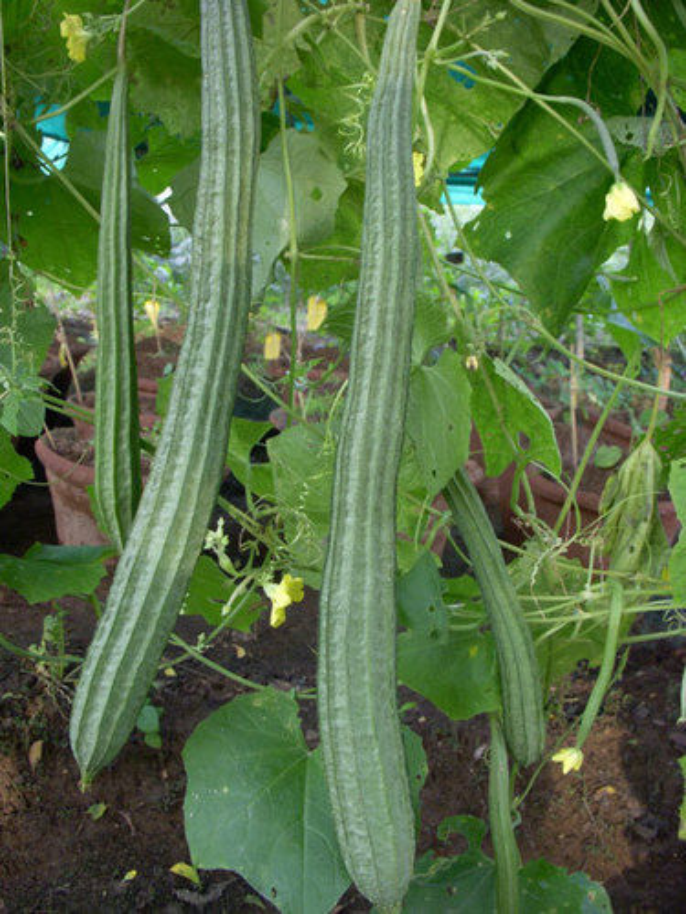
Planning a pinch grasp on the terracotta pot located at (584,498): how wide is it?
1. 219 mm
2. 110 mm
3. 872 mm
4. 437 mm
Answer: 1. 219 mm
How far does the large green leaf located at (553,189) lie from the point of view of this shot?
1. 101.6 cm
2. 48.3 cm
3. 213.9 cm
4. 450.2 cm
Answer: 1. 101.6 cm
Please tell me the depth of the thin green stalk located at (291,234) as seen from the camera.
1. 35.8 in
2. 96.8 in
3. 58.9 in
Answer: 1. 35.8 in
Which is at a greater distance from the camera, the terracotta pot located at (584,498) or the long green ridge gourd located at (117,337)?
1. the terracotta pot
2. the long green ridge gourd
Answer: 1. the terracotta pot
